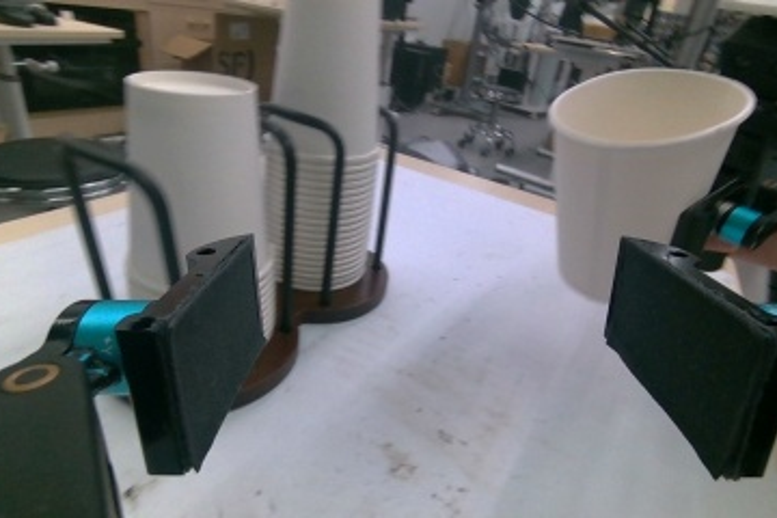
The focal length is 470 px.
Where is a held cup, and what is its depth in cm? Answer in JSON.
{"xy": [644, 171], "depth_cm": 18.1}
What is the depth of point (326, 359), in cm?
28.3
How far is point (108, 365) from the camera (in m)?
0.074
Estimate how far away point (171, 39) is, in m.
2.529
